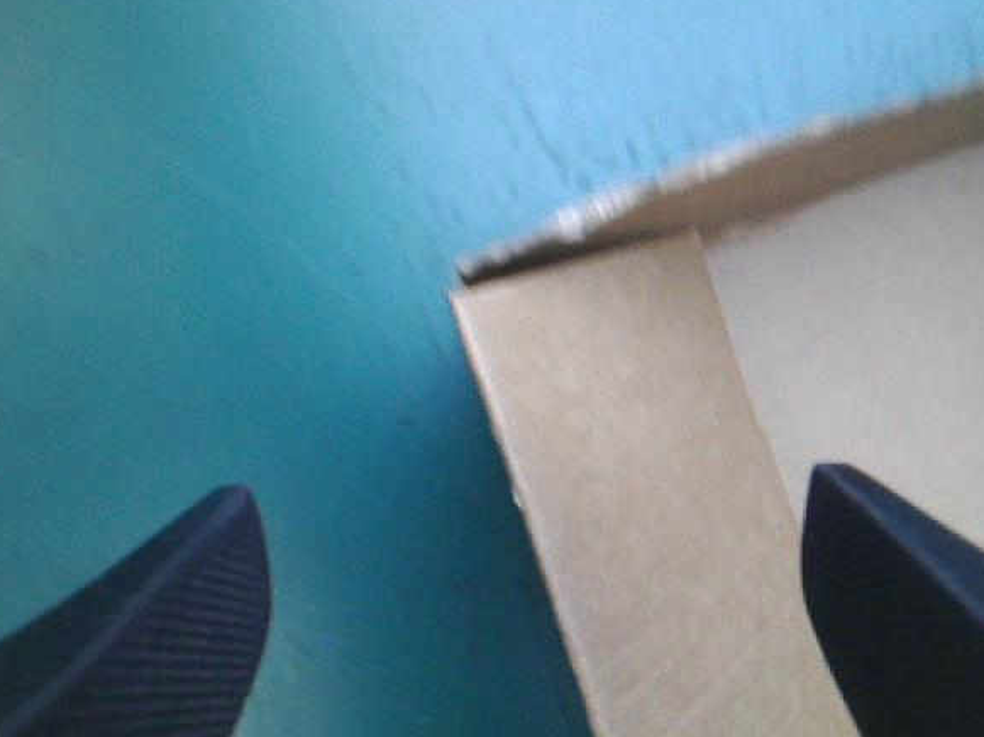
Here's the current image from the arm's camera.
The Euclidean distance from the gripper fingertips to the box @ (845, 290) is 0.20m.
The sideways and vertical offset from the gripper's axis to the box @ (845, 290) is 0.11m right and 0.02m down.
